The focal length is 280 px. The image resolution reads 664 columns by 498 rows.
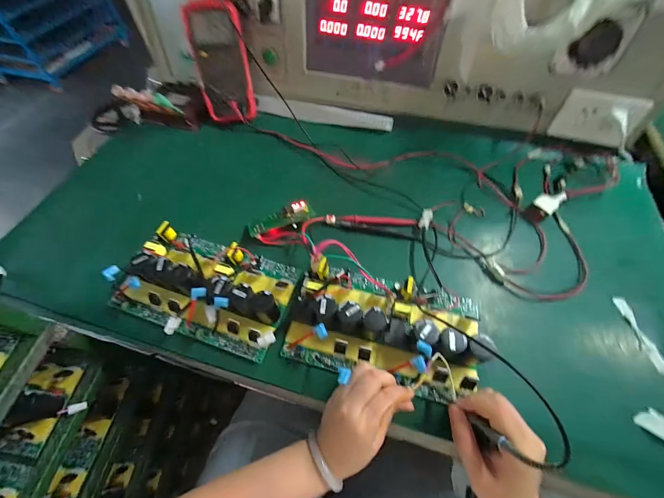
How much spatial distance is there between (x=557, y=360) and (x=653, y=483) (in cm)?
15.0

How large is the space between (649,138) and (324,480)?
891 millimetres

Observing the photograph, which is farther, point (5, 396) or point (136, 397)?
point (136, 397)

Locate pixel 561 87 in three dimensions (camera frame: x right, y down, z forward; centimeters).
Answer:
(37.3, -26.2, 45.7)

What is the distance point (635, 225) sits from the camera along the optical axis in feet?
1.50

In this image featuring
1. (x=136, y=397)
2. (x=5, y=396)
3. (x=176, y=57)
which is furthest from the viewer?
(x=176, y=57)

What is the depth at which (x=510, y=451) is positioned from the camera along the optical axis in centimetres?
24.8

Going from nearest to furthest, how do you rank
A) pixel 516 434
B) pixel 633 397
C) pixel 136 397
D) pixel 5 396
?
1. pixel 516 434
2. pixel 5 396
3. pixel 633 397
4. pixel 136 397

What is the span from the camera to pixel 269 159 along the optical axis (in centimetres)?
56.9

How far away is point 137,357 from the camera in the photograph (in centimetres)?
55.0

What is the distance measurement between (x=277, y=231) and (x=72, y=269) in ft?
1.01

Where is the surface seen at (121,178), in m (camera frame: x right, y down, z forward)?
(-0.386, -0.128, 0.516)

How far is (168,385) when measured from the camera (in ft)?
2.12

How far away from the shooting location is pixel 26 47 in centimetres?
177.3

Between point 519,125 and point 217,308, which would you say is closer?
point 217,308

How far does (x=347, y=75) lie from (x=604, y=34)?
1.283ft

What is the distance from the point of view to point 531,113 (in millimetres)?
473

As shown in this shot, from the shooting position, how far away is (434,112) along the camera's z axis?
0.54 meters

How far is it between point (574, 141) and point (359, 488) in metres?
0.74

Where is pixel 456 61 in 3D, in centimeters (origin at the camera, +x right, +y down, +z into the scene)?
(21.5, -32.4, 48.7)

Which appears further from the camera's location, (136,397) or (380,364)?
(136,397)

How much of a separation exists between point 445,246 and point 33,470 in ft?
2.13

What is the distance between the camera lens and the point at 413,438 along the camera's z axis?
34.5 centimetres
